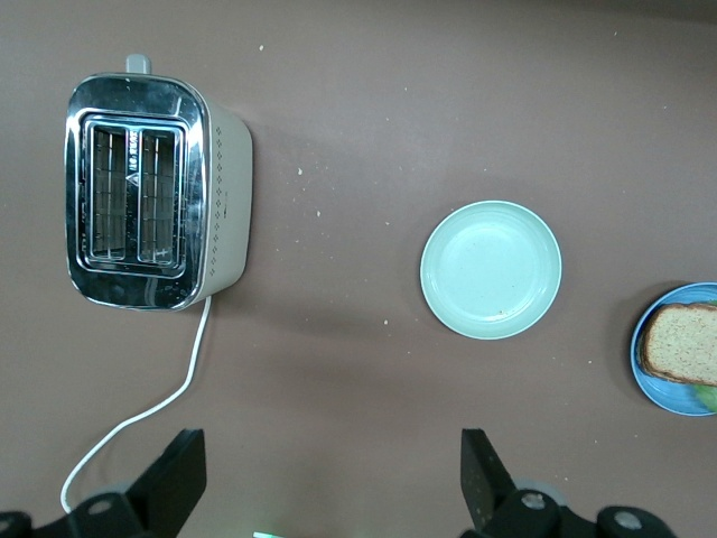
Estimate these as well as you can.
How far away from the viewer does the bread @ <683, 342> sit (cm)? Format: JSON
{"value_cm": 59.1}
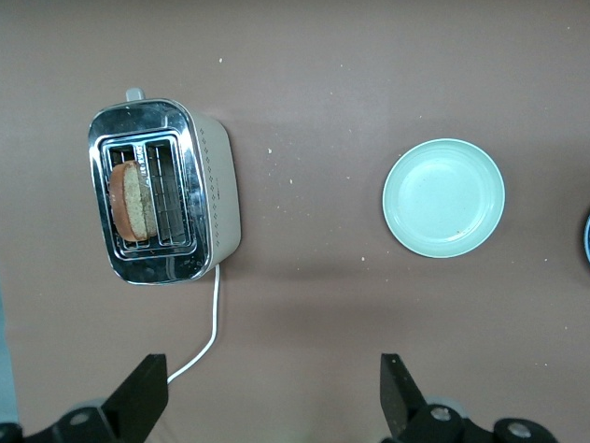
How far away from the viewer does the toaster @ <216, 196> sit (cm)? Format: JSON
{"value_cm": 52.3}
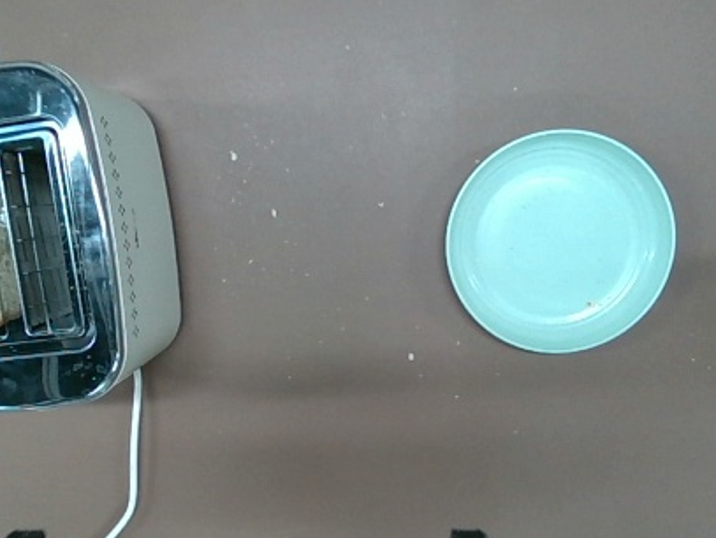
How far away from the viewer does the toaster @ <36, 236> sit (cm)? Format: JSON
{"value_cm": 47.9}
